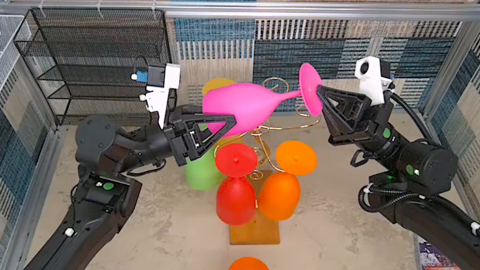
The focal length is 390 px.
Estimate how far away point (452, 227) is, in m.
0.537
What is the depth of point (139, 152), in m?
0.585
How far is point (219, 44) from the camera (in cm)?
108.8
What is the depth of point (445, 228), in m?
0.543
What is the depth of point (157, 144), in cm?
58.1
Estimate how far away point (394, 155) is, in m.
0.611
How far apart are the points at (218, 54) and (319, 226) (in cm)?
54.4
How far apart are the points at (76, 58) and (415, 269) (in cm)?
103.4
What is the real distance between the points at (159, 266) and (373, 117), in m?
0.612
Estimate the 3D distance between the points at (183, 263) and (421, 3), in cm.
87.9
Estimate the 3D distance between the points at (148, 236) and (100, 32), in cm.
55.0
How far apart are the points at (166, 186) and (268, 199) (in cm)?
37.6
